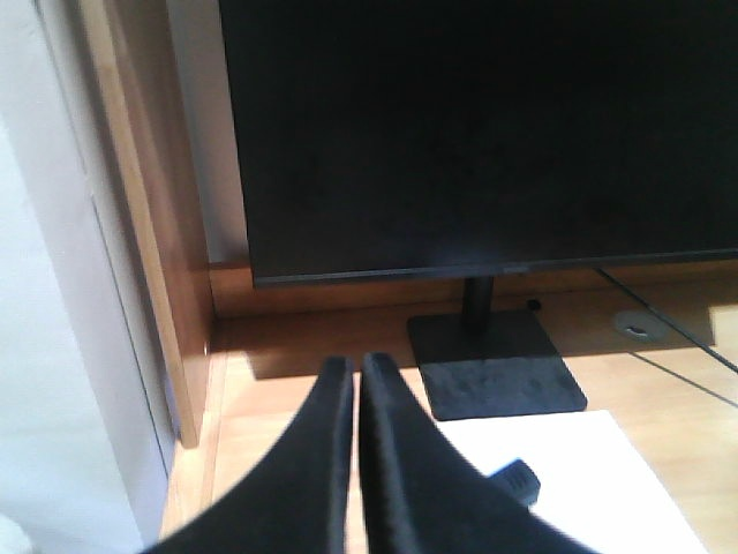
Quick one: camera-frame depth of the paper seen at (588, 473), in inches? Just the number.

21.8

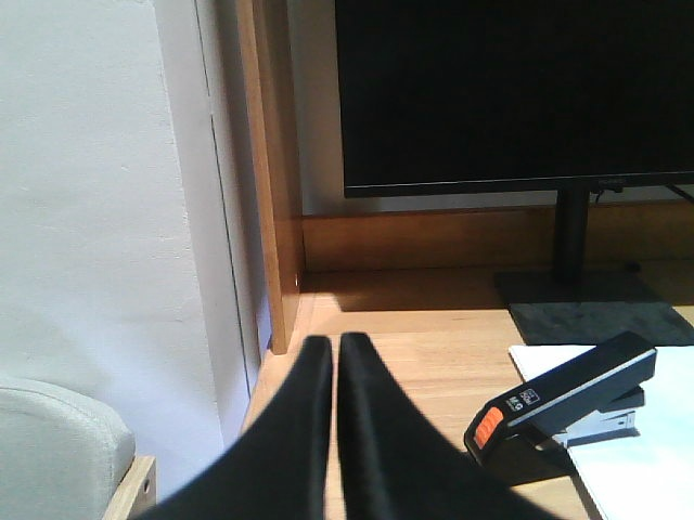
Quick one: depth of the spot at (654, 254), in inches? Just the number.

28.5

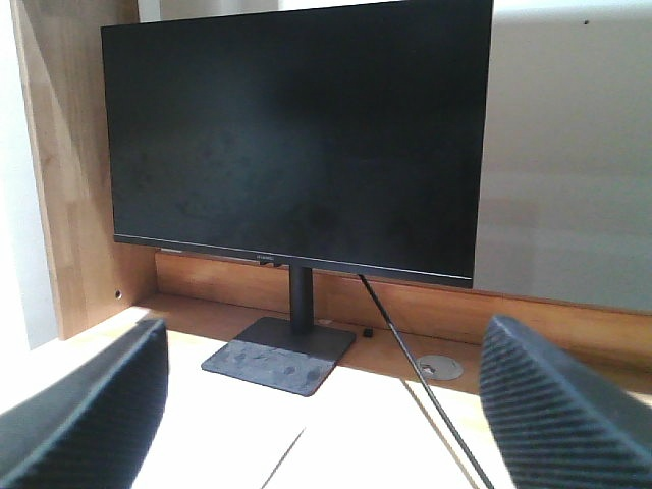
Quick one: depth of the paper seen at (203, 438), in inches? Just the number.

22.0

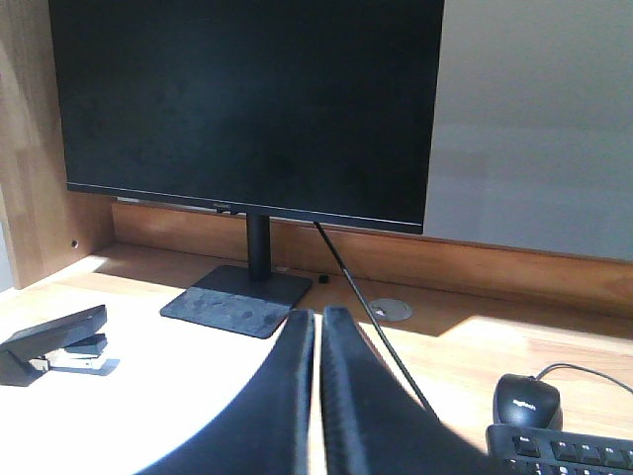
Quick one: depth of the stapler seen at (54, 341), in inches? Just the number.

21.3

